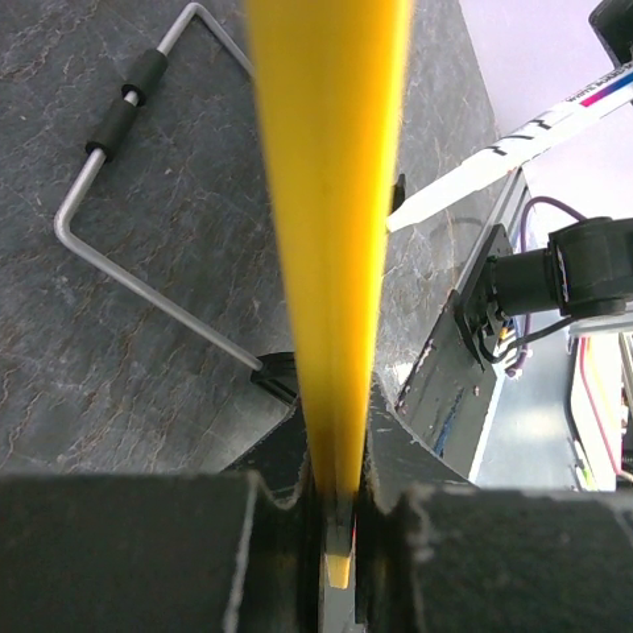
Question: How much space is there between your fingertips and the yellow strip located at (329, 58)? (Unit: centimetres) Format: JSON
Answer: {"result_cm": 11.9}

